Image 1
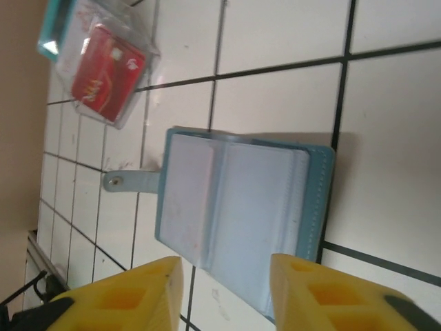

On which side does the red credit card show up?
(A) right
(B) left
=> (B)
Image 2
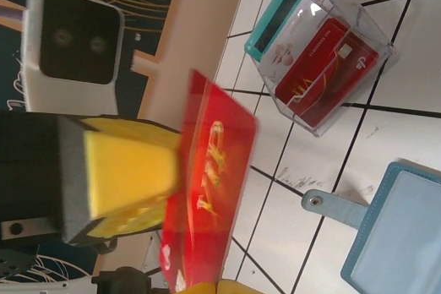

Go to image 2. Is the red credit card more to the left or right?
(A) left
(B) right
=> (B)
